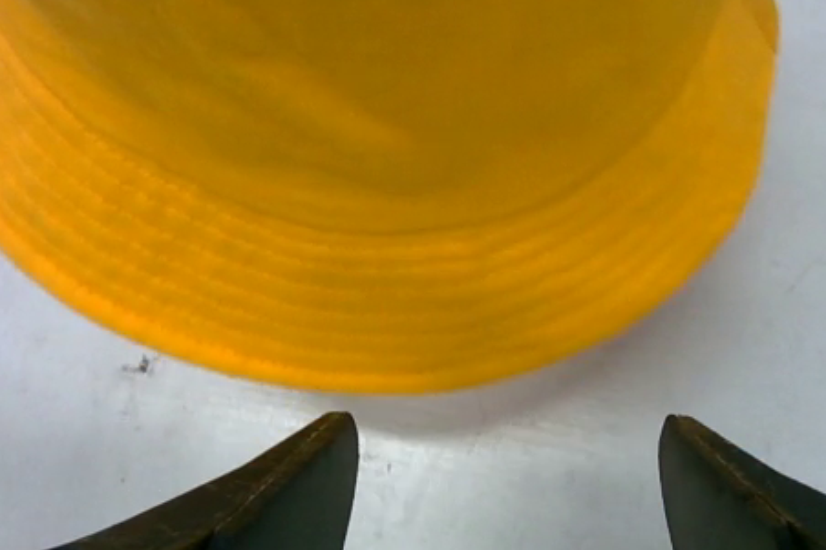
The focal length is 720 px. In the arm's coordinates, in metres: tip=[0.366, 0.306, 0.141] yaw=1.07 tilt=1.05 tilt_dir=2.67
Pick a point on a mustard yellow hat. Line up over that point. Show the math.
Mustard yellow hat: pixel (318, 139)
Spot straight below the gripper: (513, 439)
Offset right in the picture ≈ -0.031 m
Offset up in the picture ≈ 0.049 m
Picture right, in the arm's axes = (cos(yaw), sin(yaw)) = (cos(1.07), sin(1.07)) = (0.480, 0.877)
Picture up, in the arm's axes = (-sin(yaw), cos(yaw)) = (-0.877, 0.480)
Move = offset right · picture right + offset up · picture up = -0.031 · (0.480, 0.877) + 0.049 · (-0.877, 0.480) = (-0.058, -0.004) m
Goal = tip + move = (0.366, 0.306) + (-0.058, -0.004) = (0.308, 0.302) m
Distance to move = √((-0.058)² + (-0.004)²) = 0.058 m
Lined up already (within 0.02 m)? 0.058 ≥ 0.02, so no
